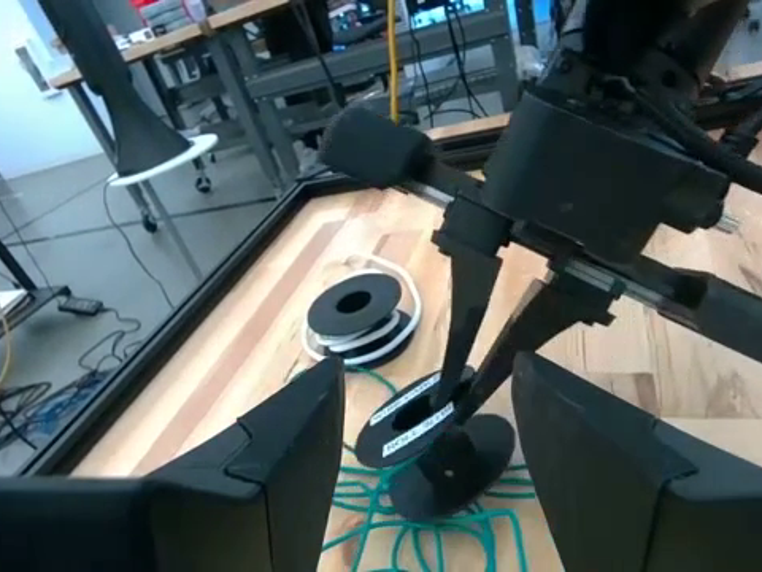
Distance from the end of the fingers to the white label at [423, 428], please. Reply in plain English.
Estimated at 12.5 centimeters.
